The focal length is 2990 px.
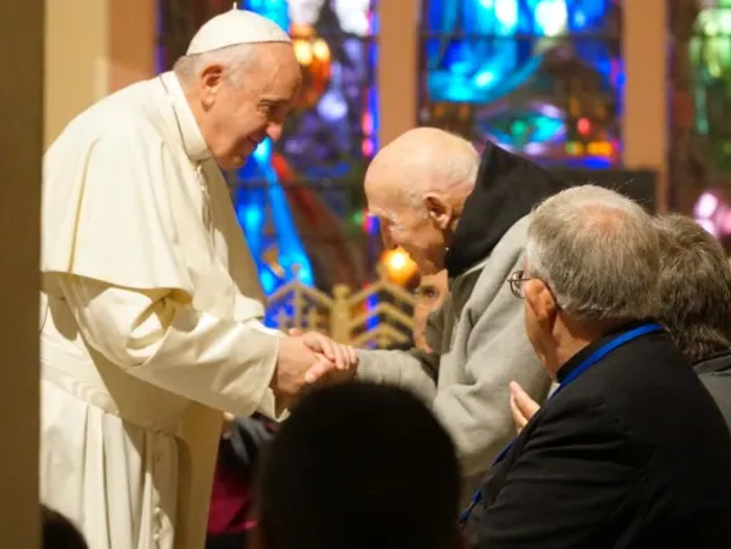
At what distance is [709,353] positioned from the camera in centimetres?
653

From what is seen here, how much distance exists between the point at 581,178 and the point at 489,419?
11.2 meters

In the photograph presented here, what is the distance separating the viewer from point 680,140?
1980 cm

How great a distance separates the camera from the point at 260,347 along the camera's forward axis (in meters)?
7.41

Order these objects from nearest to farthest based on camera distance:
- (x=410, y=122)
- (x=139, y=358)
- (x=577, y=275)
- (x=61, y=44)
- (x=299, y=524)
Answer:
(x=299, y=524), (x=577, y=275), (x=139, y=358), (x=61, y=44), (x=410, y=122)

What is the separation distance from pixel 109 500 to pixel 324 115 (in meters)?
12.3

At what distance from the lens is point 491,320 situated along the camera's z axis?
710 cm

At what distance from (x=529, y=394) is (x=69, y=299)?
3.86 feet

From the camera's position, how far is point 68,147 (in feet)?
25.0

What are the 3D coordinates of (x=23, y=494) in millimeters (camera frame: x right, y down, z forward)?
(-438, 282, 3836)

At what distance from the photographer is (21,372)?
381 centimetres

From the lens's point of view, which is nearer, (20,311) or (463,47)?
(20,311)

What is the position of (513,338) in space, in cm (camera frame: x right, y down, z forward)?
(35, 15, 705)

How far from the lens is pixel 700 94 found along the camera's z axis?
20.0 metres

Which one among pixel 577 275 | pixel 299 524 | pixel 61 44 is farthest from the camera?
pixel 61 44

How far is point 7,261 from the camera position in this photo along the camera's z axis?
12.3ft

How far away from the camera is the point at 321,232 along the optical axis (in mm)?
19616

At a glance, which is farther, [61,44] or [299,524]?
[61,44]

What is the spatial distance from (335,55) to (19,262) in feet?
53.0

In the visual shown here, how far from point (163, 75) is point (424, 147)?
818mm

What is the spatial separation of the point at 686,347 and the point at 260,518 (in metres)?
2.99

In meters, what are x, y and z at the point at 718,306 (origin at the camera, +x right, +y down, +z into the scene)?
(0.77, 0.07, 6.49)

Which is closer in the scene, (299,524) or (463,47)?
(299,524)
